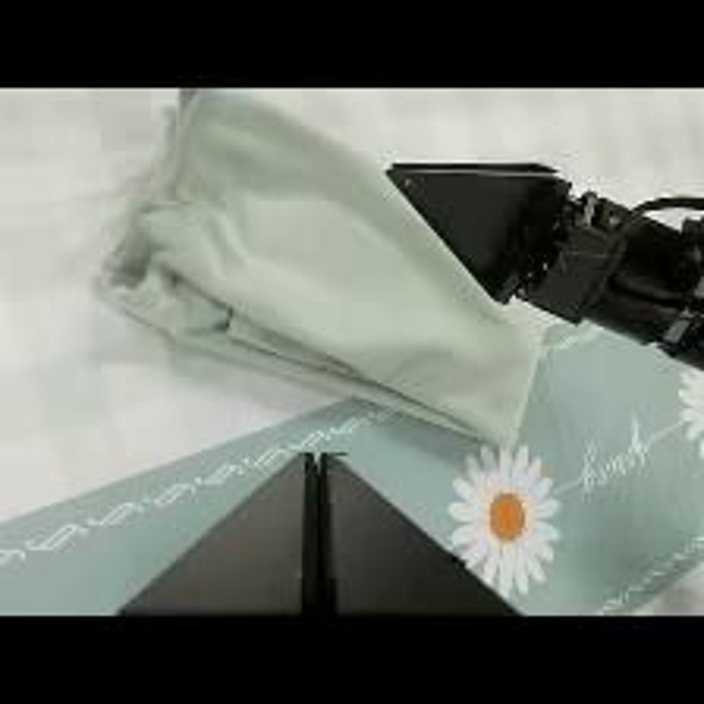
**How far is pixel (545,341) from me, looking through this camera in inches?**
around 25.7 in

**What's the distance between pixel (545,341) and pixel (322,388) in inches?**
around 9.2 in

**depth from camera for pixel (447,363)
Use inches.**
around 23.2 in

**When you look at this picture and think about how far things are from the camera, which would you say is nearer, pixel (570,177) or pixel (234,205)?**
pixel (234,205)

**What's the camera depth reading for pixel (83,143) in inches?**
around 18.0 in

